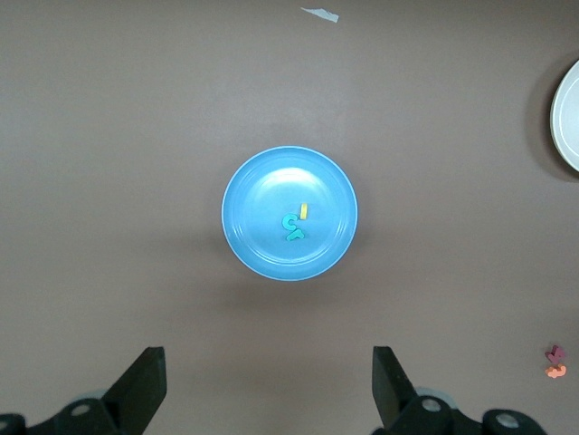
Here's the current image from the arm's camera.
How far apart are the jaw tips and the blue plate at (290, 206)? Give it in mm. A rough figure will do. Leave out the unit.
372
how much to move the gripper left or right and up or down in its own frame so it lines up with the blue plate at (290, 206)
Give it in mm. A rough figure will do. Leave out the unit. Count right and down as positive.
(8, -53)
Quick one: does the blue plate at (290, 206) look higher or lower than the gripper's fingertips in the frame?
higher
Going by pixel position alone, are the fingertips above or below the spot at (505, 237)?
below
